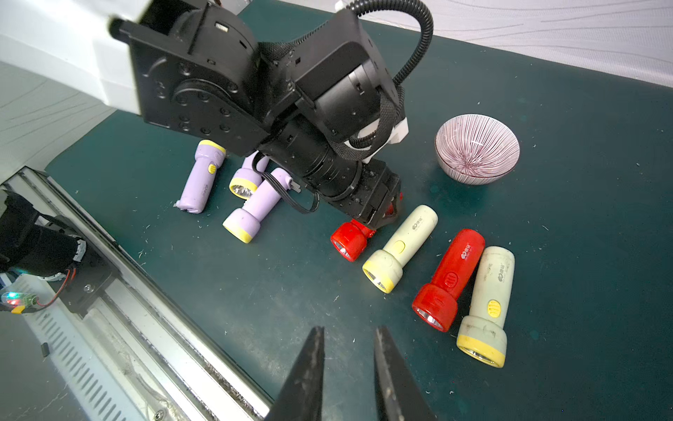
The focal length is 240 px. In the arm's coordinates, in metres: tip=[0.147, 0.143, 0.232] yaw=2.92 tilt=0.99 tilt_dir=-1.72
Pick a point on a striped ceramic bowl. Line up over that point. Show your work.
Striped ceramic bowl: pixel (477, 147)
Going straight down, the gripper lands at: (367, 348)
Gap right in the image: about 0.189 m
Gap up in the image: about 0.266 m
Image right, in the arm's axes = (cos(yaw), sin(yaw)) = (cos(2.92), sin(2.92)) = (-0.976, 0.220)
Image up, in the arm's axes = (-sin(yaw), cos(yaw)) = (-0.220, -0.976)
Move = gap right * image right + gap up * image up = 0.189 * (-0.976, 0.220) + 0.266 * (-0.220, -0.976) = (-0.243, -0.218) m
New position = tip + move = (0.147, 0.143) + (-0.243, -0.218) = (-0.096, -0.075) m
Length of the move = sqrt((-0.243)^2 + (-0.218)^2) = 0.326 m
Lined up before moving (within 0.02 m)? 0.326 >= 0.02, so no
